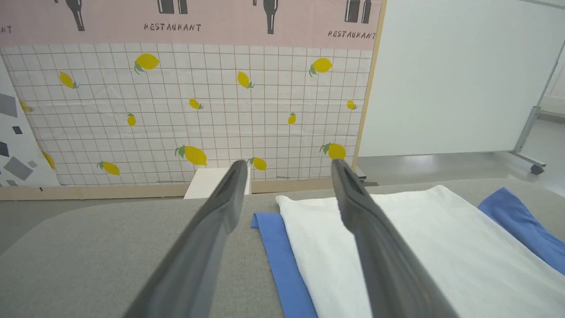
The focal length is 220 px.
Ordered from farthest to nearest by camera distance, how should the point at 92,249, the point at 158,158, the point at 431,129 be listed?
the point at 431,129 > the point at 158,158 > the point at 92,249

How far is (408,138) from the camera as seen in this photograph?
1.131m

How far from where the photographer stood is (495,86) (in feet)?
3.465

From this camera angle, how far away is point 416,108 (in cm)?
106.1

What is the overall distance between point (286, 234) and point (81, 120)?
874 mm

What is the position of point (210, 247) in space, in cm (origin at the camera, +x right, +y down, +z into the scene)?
(-2.3, 3.1, 6.9)

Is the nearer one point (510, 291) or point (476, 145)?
point (510, 291)

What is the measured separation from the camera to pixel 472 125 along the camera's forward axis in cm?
114.5

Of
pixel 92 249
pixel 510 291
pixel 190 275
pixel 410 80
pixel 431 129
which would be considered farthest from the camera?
pixel 431 129

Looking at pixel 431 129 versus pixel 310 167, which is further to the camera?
pixel 431 129

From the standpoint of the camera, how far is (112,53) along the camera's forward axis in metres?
0.666

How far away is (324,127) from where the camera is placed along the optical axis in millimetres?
866

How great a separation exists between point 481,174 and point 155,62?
1.651 m

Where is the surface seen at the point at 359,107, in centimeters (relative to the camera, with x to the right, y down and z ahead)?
(30.2, -17.4, 84.3)

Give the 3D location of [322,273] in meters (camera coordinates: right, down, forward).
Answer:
(0.050, 0.148, 0.261)

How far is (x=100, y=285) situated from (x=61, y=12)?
80.1 cm

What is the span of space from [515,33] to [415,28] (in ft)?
1.770

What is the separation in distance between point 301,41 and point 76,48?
71.5 cm

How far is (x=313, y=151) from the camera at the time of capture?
90.8cm

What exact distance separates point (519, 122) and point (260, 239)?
5.450ft

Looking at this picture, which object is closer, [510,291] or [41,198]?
[510,291]

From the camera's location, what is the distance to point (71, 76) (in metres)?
0.679

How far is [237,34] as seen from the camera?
0.688m
